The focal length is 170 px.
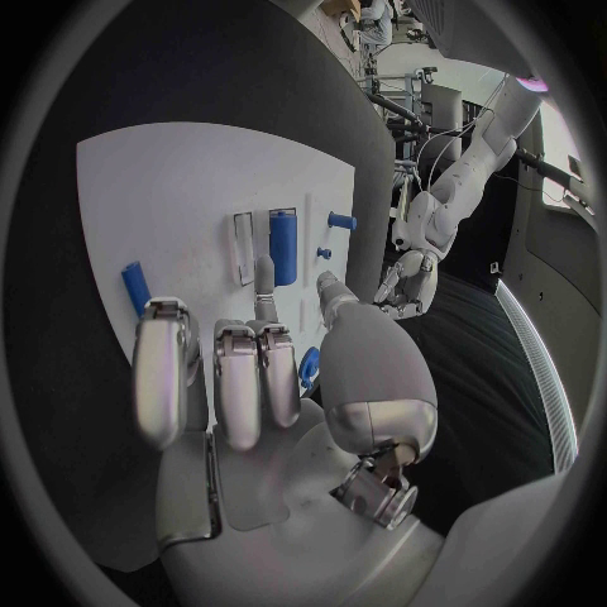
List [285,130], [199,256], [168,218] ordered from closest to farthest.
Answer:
[168,218]
[199,256]
[285,130]

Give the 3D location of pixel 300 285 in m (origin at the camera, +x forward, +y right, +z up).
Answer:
(0.250, 0.001, 0.021)

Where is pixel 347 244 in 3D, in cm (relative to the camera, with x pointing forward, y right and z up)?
(34.1, 10.0, 9.8)

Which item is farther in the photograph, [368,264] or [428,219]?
[368,264]

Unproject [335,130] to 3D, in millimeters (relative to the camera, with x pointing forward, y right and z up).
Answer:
(221, 60, 227)

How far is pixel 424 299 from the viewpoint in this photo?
0.299 meters

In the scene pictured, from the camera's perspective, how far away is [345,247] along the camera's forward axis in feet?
1.110

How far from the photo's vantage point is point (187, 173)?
98 millimetres

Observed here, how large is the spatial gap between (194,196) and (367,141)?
0.399 meters

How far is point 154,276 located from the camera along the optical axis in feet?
0.327

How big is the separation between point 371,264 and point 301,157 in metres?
0.433

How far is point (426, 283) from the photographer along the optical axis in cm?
29.2

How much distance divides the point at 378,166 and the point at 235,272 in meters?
0.480

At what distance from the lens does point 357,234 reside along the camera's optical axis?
0.382 m

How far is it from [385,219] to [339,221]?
1.460 ft

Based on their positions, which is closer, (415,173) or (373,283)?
(373,283)

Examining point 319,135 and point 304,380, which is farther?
point 304,380

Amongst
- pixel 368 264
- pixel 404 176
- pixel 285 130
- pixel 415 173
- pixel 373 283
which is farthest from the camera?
pixel 404 176

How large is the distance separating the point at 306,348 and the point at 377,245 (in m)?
0.423

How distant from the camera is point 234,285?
16.1 cm

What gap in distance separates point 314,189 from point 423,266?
0.848 feet

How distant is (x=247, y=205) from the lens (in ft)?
0.483

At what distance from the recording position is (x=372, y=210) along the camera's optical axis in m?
0.432
